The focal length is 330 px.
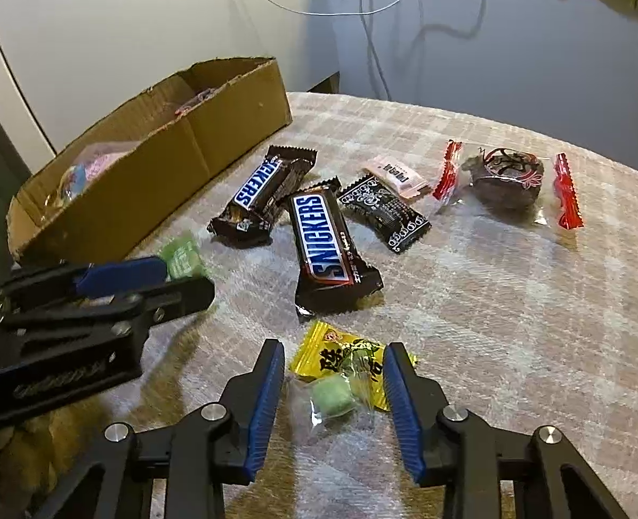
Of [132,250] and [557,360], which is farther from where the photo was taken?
[132,250]

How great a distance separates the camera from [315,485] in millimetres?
103

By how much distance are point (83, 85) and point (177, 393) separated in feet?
1.29

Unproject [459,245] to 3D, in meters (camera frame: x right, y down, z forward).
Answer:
(0.074, -0.008, 0.163)

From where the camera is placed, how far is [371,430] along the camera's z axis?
0.373 feet

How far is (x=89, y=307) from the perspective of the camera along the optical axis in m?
0.10

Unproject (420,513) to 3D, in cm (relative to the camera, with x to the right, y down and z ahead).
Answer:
(3.6, 9.2, 8.8)

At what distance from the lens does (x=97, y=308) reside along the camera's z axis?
0.10 m

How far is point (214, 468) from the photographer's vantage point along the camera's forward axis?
0.06 metres

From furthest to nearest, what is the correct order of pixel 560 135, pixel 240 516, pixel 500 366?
pixel 560 135, pixel 500 366, pixel 240 516

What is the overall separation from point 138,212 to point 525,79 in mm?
663

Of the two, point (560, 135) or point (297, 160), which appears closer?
point (297, 160)

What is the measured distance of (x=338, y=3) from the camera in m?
0.56

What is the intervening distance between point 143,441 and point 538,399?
0.14m

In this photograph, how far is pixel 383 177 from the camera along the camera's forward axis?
0.20 metres

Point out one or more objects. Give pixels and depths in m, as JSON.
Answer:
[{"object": "black packet", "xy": [384, 215], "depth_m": 0.174}, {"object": "small pink packet", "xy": [394, 176], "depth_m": 0.198}, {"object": "small green sweet", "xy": [332, 400], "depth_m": 0.112}, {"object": "yellow candy", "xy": [346, 357], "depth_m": 0.127}]

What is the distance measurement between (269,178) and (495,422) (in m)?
0.18

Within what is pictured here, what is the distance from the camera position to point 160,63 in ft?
1.21
